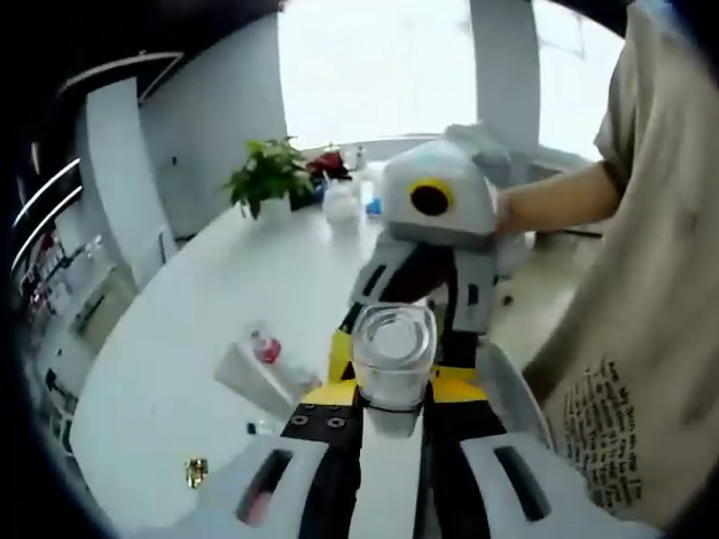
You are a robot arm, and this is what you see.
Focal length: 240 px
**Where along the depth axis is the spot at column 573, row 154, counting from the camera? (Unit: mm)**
Around 1449 millimeters.

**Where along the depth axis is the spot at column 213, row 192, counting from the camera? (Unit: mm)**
Around 2463 millimeters.

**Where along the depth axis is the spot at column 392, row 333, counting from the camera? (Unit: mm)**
Around 80 millimeters.

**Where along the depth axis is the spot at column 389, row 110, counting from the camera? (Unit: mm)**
Around 1811 millimeters.

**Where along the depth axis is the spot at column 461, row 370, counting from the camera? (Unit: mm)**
Around 118 millimeters.

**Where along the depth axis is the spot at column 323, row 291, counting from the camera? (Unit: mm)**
Around 602 millimeters.

